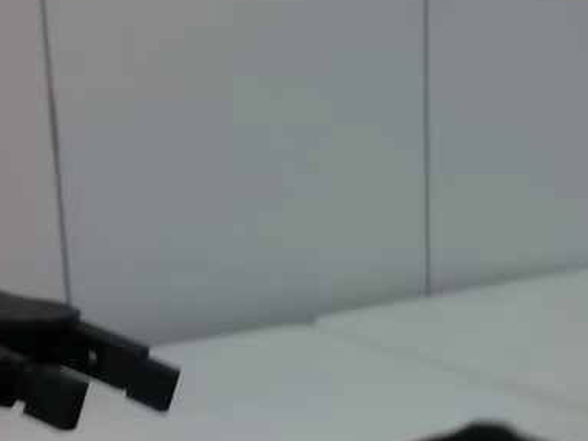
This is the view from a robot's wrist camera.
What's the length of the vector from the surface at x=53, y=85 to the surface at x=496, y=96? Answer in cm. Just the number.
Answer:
47.8
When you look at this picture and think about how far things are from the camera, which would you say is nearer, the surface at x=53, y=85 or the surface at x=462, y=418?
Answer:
surface at x=462, y=418
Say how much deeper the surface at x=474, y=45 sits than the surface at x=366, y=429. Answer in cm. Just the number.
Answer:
41.9
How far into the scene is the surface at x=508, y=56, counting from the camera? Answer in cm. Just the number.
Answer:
102.2
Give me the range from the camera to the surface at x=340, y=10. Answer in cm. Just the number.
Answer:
91.3
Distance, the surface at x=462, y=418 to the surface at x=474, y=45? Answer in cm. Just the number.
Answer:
52.1
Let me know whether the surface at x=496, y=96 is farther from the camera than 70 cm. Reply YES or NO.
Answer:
YES
